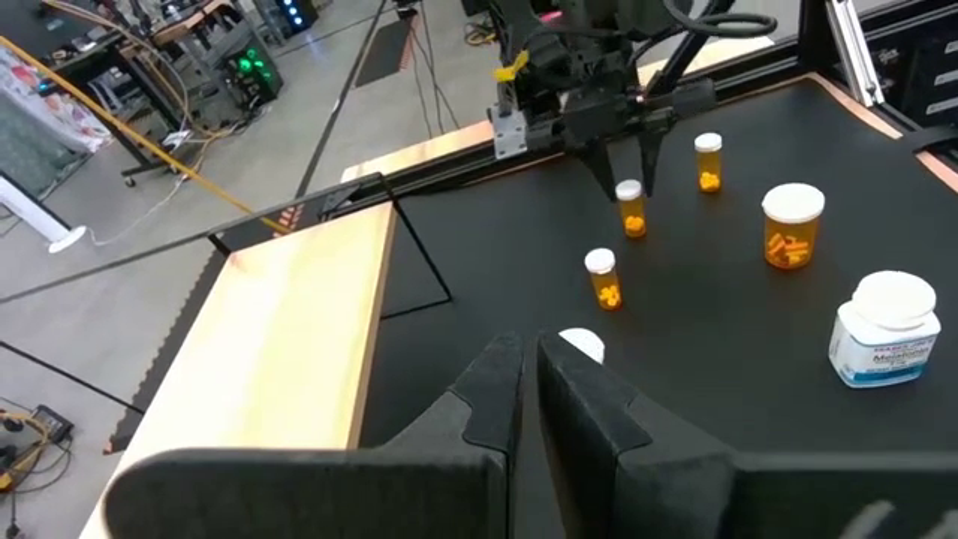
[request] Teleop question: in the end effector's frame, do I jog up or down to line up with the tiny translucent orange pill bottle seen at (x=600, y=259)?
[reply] down
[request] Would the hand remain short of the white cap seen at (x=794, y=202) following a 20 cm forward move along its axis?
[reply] yes
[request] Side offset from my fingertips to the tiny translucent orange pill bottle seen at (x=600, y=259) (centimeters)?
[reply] right: 9.7 cm
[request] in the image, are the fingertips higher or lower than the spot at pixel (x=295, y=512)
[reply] higher
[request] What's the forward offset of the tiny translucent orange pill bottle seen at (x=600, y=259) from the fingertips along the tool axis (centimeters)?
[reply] 33.0 cm
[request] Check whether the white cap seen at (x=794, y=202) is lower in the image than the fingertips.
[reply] no
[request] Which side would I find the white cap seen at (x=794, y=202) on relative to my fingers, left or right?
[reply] right
